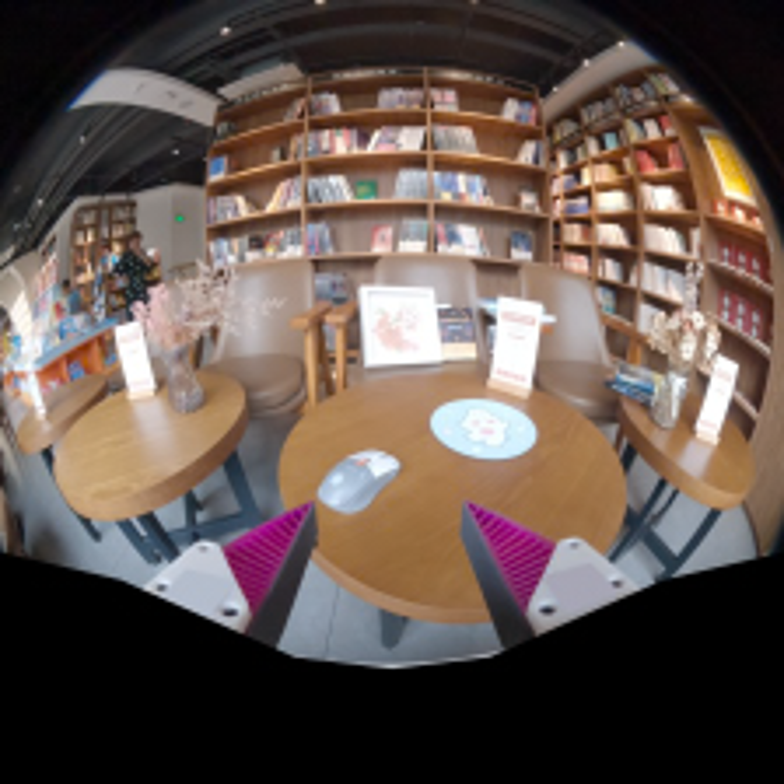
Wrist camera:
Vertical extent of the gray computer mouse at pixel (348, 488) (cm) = 3.7
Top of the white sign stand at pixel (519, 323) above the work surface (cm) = 20.0
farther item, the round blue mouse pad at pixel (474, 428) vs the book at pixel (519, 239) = book
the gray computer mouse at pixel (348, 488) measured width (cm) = 6.0
